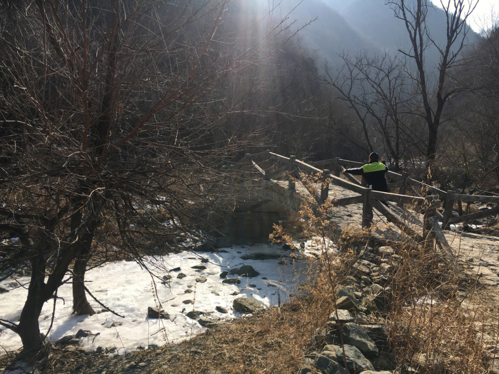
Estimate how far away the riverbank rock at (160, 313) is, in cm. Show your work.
Edges: (147, 313), (169, 314)
Real size: about 39.2 cm
Size in the image = sqrt((169 - 147)^2 + (314 - 313)^2) = 22 px
Focal length: about 380 px
Distance = focal length * real size / size in the image = 380 * 39.2 / 22 = 677.1 cm
